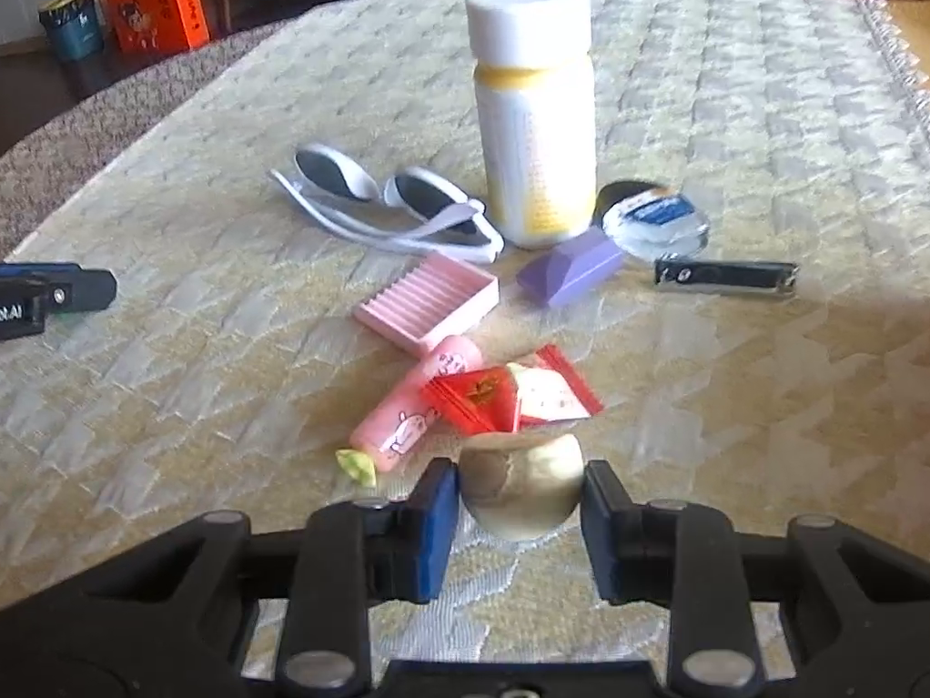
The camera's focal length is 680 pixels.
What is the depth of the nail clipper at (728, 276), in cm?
26.4
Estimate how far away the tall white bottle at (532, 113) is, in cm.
25.6
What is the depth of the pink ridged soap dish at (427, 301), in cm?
26.3
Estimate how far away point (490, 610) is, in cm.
16.9
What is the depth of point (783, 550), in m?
0.085
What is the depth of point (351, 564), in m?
0.075
